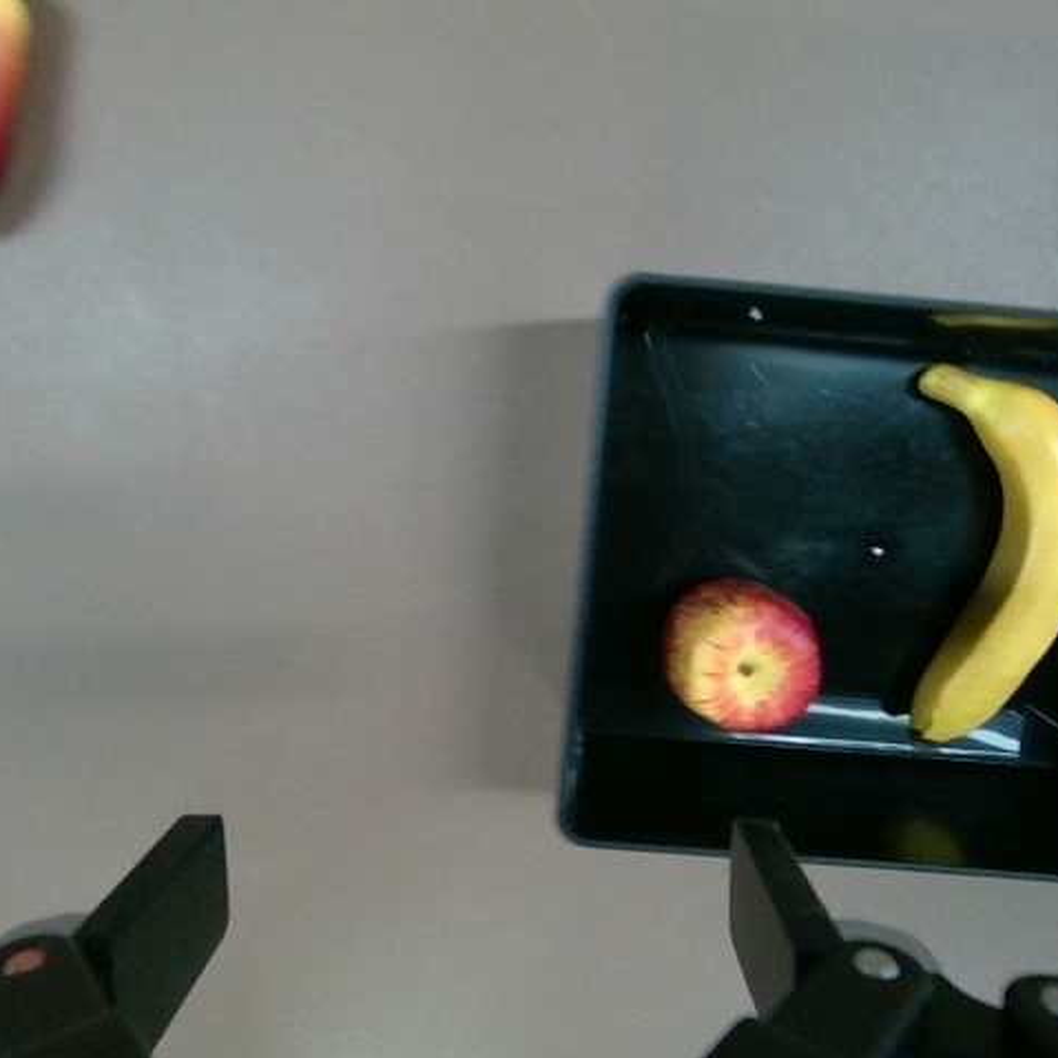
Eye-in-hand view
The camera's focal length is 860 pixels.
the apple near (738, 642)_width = 0.071 m
